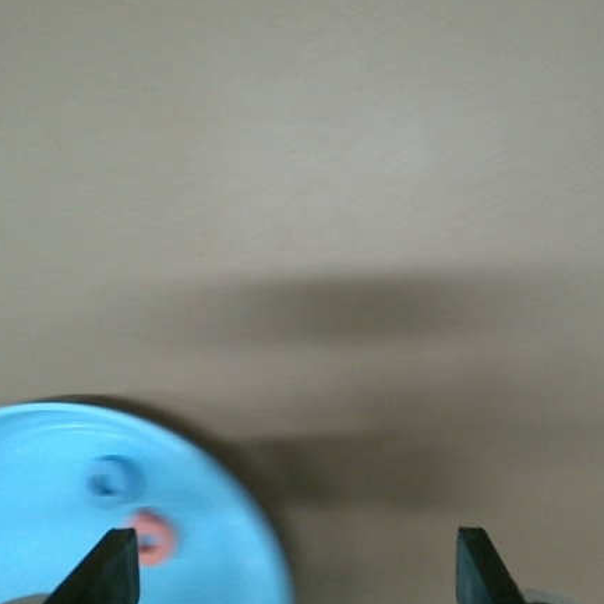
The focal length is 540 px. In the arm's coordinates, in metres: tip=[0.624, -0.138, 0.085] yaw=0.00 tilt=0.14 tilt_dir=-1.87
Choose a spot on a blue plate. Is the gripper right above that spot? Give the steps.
Blue plate: pixel (4, 497)
Going straight down, the gripper lands at: (319, 424)
Gap right in the image ≈ -0.153 m
Gap up in the image ≈ -0.033 m
Image right, in the arm's axes = (cos(yaw), sin(yaw)) = (cos(0.00), sin(0.00)) = (1.000, 0.000)
Image up, in the arm's axes = (-sin(yaw), cos(yaw)) = (0.000, 1.000)
Move = gap right × image right + gap up × image up = -0.153 × (1.000, 0.000) + (-0.033) × (0.000, 1.000) = (-0.153, -0.033) m
Goal = tip + move = (0.624, -0.138) + (-0.153, -0.033) = (0.471, -0.171) m
Length of the move = √((-0.153)² + (-0.033)²) = 0.157 m
Lined up (within 0.02 m)? 0.157 ≥ 0.02, so no
